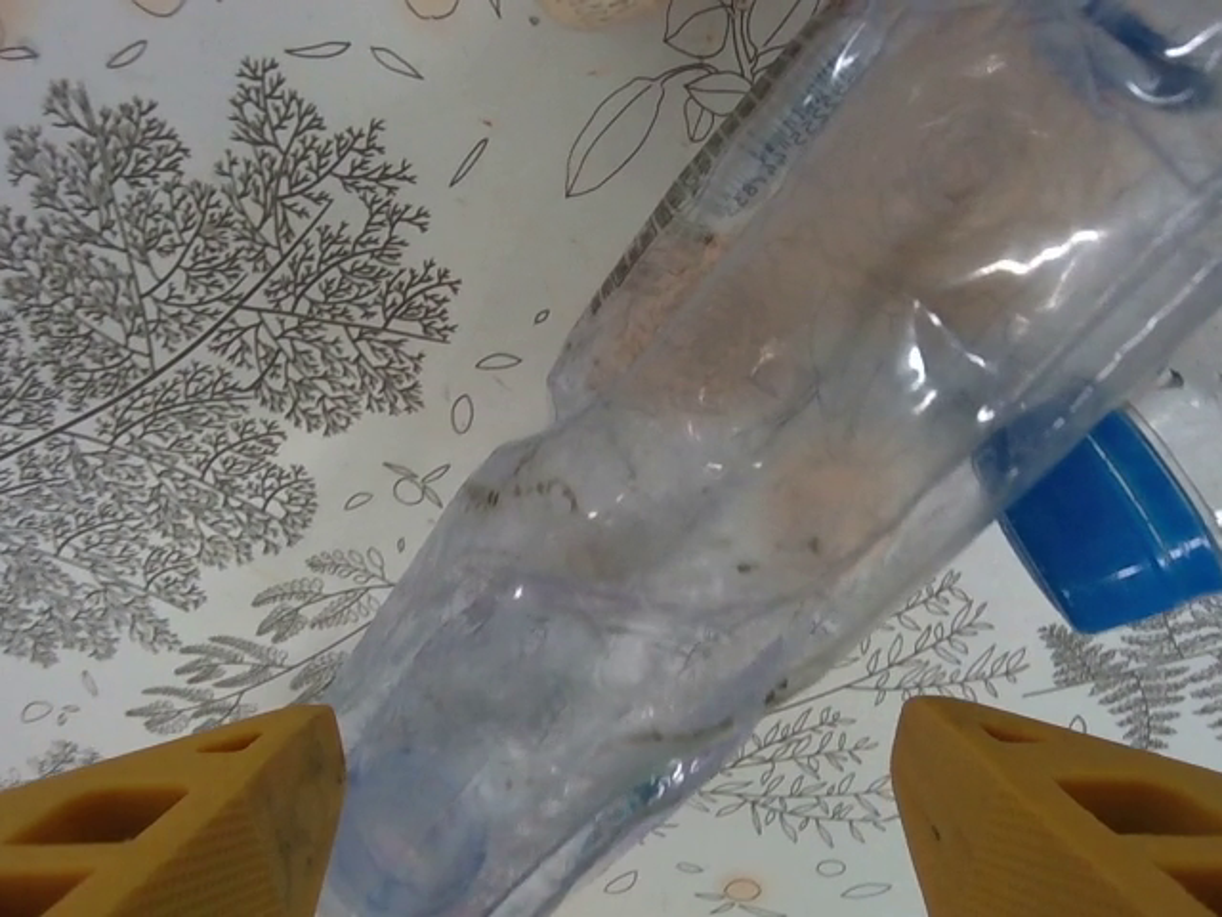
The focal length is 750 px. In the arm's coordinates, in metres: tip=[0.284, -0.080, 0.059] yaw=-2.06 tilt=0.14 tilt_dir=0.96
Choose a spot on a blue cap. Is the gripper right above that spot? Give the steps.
Blue cap: pixel (1114, 539)
Where the gripper would land: (653, 531)
Offset right in the image ≈ 0.059 m
Offset up in the image ≈ 0.021 m
Image right, in the arm's axes = (cos(yaw), sin(yaw)) = (cos(-2.06), sin(-2.06)) = (-0.470, -0.883)
Image up, in the arm's axes = (-sin(yaw), cos(yaw)) = (0.883, -0.470)
Move = offset right × image right + offset up × image up = 0.059 × (-0.470, -0.883) + 0.021 × (0.883, -0.470) = (-0.009, -0.062) m
New position = tip + move = (0.284, -0.080) + (-0.009, -0.062) = (0.275, -0.142) m
Length of the move = √((-0.009)² + (-0.062)²) = 0.063 m
Lined up (within 0.02 m)? 0.063 ≥ 0.02, so no
